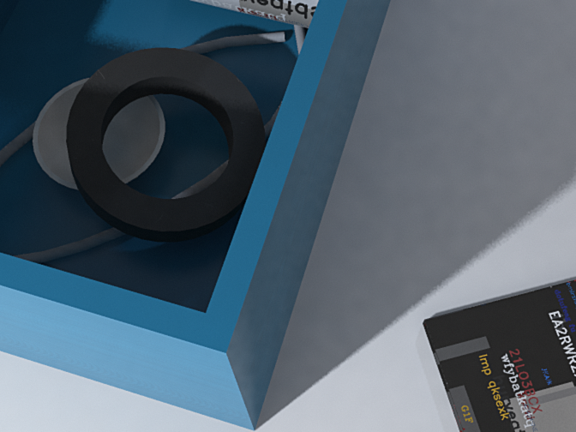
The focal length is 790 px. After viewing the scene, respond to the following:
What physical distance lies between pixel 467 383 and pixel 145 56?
26.3 cm

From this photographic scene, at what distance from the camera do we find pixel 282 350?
1.477 feet

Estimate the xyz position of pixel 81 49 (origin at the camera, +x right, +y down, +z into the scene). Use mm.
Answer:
(-140, -113, 535)

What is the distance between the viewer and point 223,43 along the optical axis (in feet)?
1.729

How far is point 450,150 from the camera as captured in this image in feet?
1.642

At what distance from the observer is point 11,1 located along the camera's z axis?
54.3 centimetres

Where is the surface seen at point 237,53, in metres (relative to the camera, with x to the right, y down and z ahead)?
(-0.034, -0.109, 0.530)

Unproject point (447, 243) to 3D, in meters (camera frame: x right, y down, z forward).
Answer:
(0.095, 0.017, 0.475)

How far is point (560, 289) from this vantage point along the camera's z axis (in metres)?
0.452

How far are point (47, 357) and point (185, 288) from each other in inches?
3.42

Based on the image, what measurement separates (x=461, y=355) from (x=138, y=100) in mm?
250

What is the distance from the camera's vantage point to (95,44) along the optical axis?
0.536 m

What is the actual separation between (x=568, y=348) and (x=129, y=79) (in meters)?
0.292

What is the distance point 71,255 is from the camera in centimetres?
47.3

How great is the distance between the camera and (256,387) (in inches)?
15.32

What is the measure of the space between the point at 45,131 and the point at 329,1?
0.229m

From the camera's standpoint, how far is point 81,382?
1.460ft
